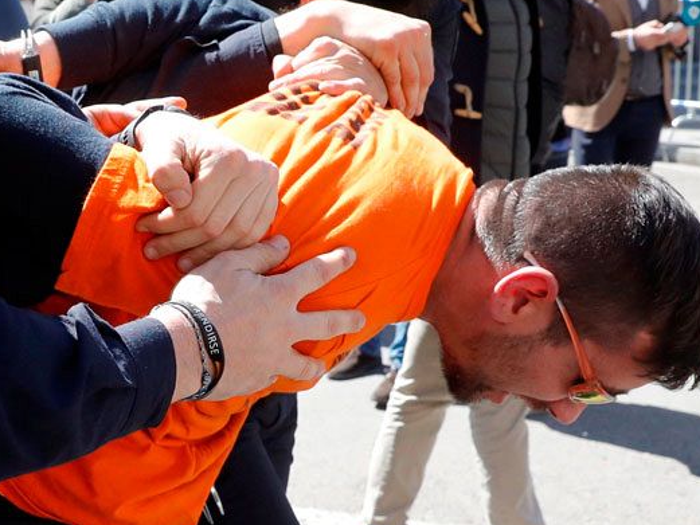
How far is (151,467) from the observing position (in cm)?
172

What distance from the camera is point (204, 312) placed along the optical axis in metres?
1.39

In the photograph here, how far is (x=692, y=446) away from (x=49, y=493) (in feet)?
13.5

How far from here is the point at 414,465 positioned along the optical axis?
160 inches

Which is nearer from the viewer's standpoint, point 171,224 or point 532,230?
point 171,224

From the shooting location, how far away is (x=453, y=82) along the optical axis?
4.26 metres

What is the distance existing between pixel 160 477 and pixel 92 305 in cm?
28

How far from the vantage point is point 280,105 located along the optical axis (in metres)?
1.83

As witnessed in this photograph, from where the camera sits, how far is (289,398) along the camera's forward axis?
272 cm

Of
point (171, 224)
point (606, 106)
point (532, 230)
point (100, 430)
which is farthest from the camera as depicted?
point (606, 106)

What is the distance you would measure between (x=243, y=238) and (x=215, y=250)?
0.11 ft

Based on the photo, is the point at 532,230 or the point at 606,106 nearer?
the point at 532,230

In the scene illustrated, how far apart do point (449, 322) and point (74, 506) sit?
559 millimetres

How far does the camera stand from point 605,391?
6.43 ft

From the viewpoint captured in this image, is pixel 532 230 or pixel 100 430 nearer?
pixel 100 430

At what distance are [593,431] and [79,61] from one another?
12.4ft

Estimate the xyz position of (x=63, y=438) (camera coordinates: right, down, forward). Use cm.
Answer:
(-25, 16, 121)

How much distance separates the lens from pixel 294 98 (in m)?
1.86

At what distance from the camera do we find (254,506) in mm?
2294

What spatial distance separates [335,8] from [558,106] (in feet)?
8.81

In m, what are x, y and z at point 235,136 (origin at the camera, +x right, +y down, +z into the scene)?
(-0.14, -0.15, 1.68)

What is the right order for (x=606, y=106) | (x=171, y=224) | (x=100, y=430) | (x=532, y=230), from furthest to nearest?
1. (x=606, y=106)
2. (x=532, y=230)
3. (x=171, y=224)
4. (x=100, y=430)

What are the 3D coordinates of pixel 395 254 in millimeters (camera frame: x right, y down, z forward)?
(50, -10, 1665)
